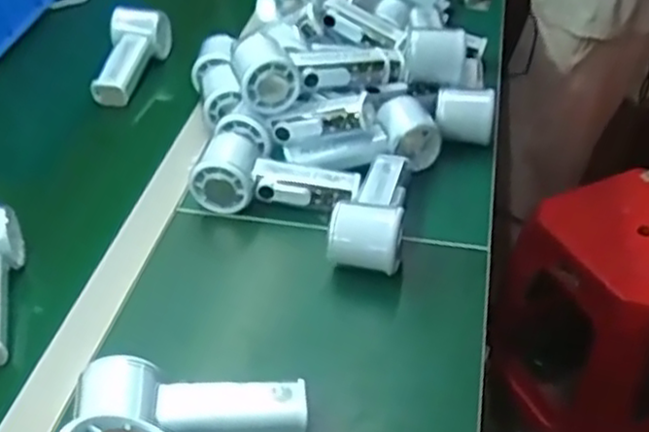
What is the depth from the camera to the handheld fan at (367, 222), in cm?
63.8
